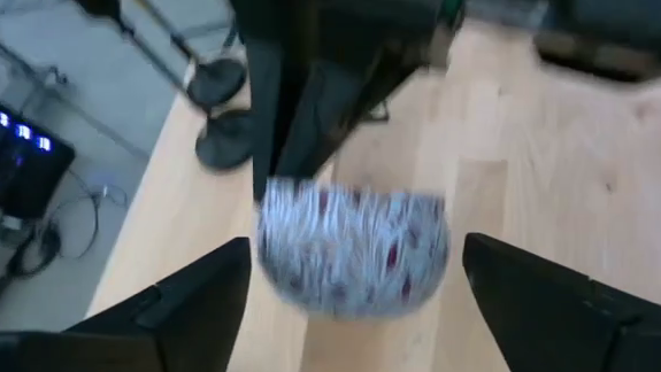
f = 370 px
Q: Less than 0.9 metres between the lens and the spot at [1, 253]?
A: no
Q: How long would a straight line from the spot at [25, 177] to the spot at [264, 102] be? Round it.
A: Straight line: 2.5 metres.
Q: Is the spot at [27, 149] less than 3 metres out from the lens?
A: yes
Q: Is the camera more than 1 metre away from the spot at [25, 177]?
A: yes
